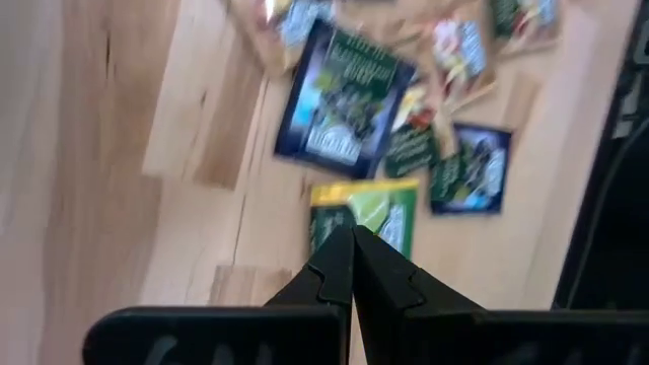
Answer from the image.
**Question:** depth of point (339, 256)
Report lengths in metres. Answer in a sentence.
**Answer:** The depth is 0.080 m.

**Question:** what's the real distance point (522, 231) to point (423, 20)
Report lengths in metres. Tell me briefly.
**Answer:** approx 0.194 m

**Question:** does point (41, 57) sit further than 0.066 m away from the lens
**Answer:** Yes

**Question:** closest to cam between point (109, 90) and point (367, 170)? Tell me briefly.
**Answer:** Point (109, 90).

